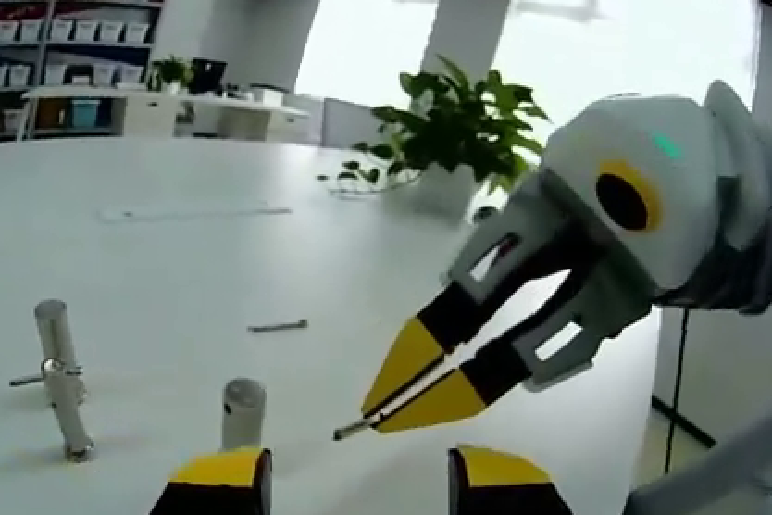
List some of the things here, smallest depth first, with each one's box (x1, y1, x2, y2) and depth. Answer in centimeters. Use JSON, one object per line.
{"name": "silver metal cylinder", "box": [43, 359, 94, 461], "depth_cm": 13.9}
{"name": "silver metal cylinder", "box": [222, 378, 267, 450], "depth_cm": 16.1}
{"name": "silver metal cylinder", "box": [33, 300, 87, 402], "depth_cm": 16.8}
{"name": "green potted plant", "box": [337, 57, 548, 217], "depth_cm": 79.0}
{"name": "green potted plant", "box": [148, 56, 193, 94], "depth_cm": 270.3}
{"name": "white storage bin", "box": [98, 20, 124, 43], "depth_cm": 334.6}
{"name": "white storage bin", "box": [93, 63, 117, 87], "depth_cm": 359.1}
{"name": "white storage bin", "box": [124, 22, 150, 44], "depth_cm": 362.1}

